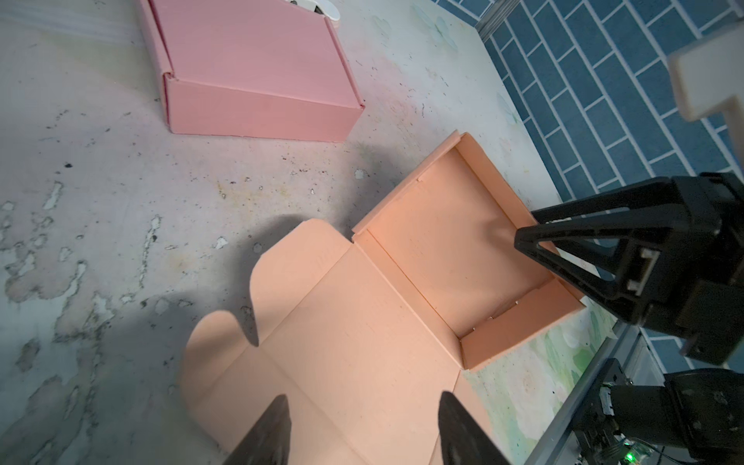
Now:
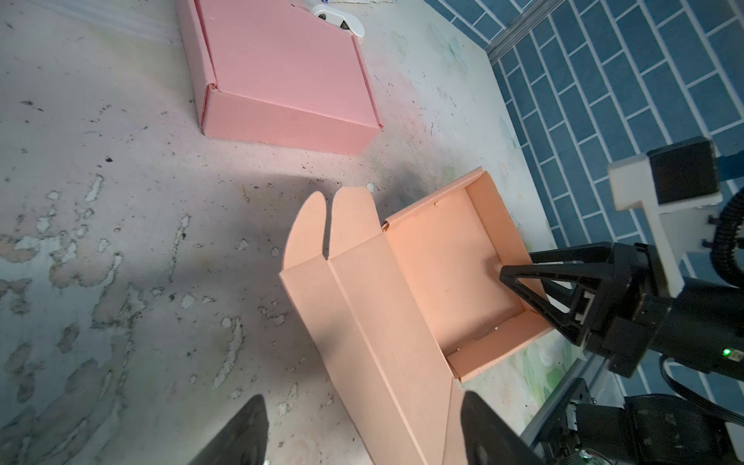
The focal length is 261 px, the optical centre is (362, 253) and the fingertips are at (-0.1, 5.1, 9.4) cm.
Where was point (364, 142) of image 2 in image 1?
[347, 127]
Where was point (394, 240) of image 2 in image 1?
[379, 234]
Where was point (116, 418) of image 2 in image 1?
[85, 438]
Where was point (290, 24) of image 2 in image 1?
[256, 11]
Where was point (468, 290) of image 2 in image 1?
[475, 267]
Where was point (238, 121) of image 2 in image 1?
[205, 114]
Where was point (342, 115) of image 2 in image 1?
[318, 97]
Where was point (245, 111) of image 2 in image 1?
[211, 101]
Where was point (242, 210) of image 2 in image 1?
[218, 207]
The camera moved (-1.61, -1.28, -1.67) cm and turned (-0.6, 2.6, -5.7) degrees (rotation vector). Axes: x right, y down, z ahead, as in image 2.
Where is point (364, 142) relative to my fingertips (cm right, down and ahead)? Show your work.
Same point in image 1: (347, 127)
Lens distortion: small
With the camera's turn undone = (347, 127) rotated by (0.6, -2.6, 5.7) degrees = (348, 122)
Shift in y = 122 - 142 = -20 px
Pixels from centre = 122 - 253 = -131 px
Depth = (focal length × move down - pixels from centre × move ahead) / shift = (261 × (-1.28) - (-131) × (-1.67)) / (-20) = (-334.08 - 218.77) / (-20) = -552.85 / (-20) = 27.6 cm
Right of the camera ≈ 0.2 cm
Down from the camera ≈ -11.0 cm
From the fingertips = (right, down, depth) - fingertips = (0.2, -11.0, 27.6) - (-0.1, 5.1, 9.4) = (0.3, -16.1, 18.2) cm
Between the fingers? no
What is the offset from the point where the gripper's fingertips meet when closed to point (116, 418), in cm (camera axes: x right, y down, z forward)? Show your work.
Same point in image 1: (85, 438)
Lens distortion: small
With the camera's turn undone = (85, 438) rotated by (0.6, -2.6, 5.7) degrees = (43, 413)
Shift in x = 43 - 116 = -73 px
Pixels from centre = 43 - 362 = -319 px
Depth = (focal length × move right - pixels from centre × move ahead) / shift = (261 × (-1.61) - (-319) × (-1.67)) / (-73) = (-420.21 - 532.73) / (-73) = -952.94 / (-73) = 13.1 cm
Right of the camera ≈ -12.4 cm
Down from the camera ≈ 7.7 cm
From the fingertips = (right, down, depth) - fingertips = (-12.4, 7.7, 13.1) - (-0.1, 5.1, 9.4) = (-12.3, 2.6, 3.7) cm
Between the fingers? no
